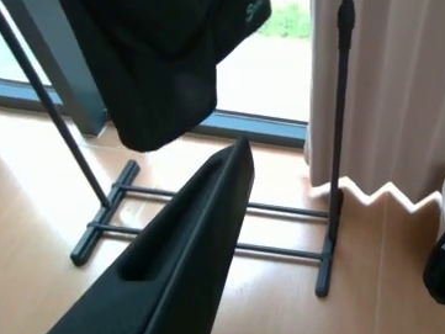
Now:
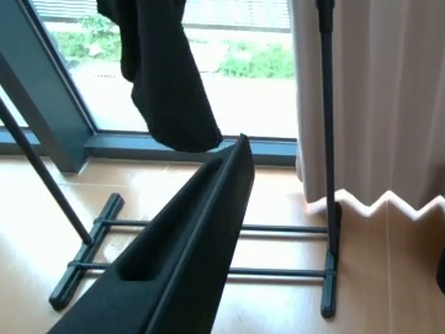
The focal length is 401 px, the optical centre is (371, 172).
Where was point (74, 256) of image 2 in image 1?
[93, 218]
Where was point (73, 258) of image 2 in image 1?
[92, 219]
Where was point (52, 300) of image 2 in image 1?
[73, 256]
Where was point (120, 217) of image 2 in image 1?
[135, 183]
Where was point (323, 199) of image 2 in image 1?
[327, 184]
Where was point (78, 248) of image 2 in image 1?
[96, 210]
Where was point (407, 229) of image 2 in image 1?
[403, 221]
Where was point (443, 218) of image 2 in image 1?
[437, 214]
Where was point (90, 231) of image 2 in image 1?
[108, 194]
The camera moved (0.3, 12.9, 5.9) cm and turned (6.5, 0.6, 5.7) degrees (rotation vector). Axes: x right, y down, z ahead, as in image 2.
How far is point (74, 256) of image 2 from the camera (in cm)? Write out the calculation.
Match in image 1: (93, 218)
Lens distortion: too large to triangulate
Depth ≈ 116.8 cm
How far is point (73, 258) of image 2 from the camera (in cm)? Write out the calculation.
Match in image 1: (92, 219)
Lens distortion: too large to triangulate
Depth ≈ 116.4 cm
